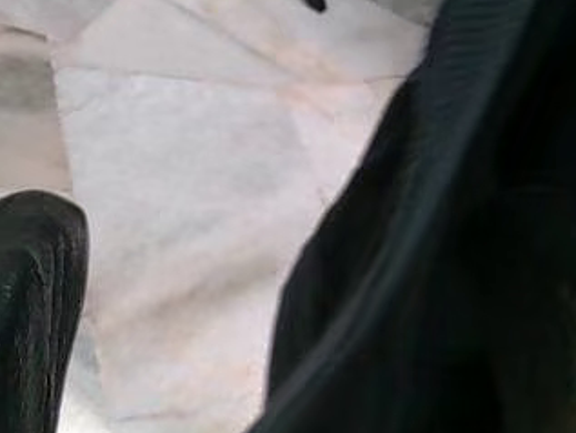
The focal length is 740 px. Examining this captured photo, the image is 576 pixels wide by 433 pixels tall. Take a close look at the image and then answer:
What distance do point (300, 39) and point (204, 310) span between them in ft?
1.63

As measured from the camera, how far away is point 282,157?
99.7cm

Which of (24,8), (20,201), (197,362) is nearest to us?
(20,201)

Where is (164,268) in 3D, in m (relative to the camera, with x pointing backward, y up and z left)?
(-0.867, -0.061, 0.147)

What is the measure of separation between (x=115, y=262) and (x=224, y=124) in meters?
0.26

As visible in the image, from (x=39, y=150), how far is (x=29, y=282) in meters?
0.90

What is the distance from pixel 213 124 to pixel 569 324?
3.111ft

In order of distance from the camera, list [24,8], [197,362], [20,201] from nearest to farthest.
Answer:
1. [20,201]
2. [197,362]
3. [24,8]

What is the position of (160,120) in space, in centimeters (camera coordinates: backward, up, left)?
(-98.6, 13.1, 17.4)

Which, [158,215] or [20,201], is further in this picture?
[158,215]

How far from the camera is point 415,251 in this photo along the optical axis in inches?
3.60

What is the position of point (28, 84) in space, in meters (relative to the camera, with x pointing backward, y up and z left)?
(-0.975, 0.181, 0.357)

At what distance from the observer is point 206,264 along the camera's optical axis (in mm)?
883

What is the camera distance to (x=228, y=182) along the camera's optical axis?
954 millimetres

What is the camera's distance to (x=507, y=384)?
8.9 centimetres

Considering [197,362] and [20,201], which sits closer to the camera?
[20,201]

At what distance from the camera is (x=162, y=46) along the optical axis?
1070 mm

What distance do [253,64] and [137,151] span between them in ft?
0.80

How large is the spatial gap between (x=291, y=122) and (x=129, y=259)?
1.040ft

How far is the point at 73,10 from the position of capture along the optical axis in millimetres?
1081

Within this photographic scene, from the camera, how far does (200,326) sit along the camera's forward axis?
83.9cm

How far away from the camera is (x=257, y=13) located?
1.16m
